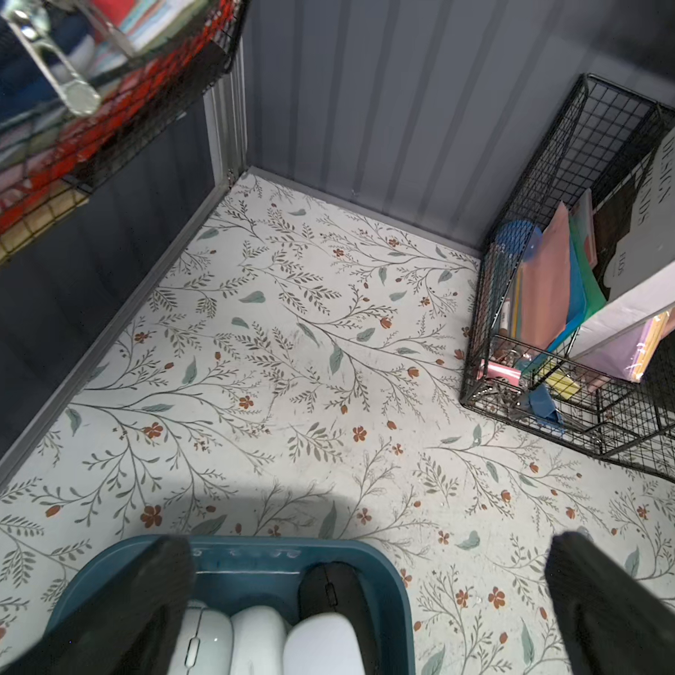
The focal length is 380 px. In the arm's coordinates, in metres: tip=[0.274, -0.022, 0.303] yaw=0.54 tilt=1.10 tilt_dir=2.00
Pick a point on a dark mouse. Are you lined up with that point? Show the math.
Dark mouse: pixel (330, 585)
Where the gripper would land, going straight down: (297, 604)
Offset right in the picture ≈ 0.026 m
Offset up in the picture ≈ 0.012 m
Picture right, in the arm's axes = (cos(yaw), sin(yaw)) = (cos(0.54), sin(0.54)) = (0.858, 0.514)
Picture up, in the arm's axes = (-sin(yaw), cos(yaw)) = (-0.514, 0.858)
Move = offset right × picture right + offset up × picture up = 0.026 × (0.858, 0.514) + 0.012 × (-0.514, 0.858) = (0.016, 0.024) m
New position = tip + move = (0.274, -0.022) + (0.016, 0.024) = (0.290, 0.002) m
Length of the move = √(0.016² + 0.024²) = 0.029 m
Lined up (within 0.02 m)? 0.029 ≥ 0.02, so no
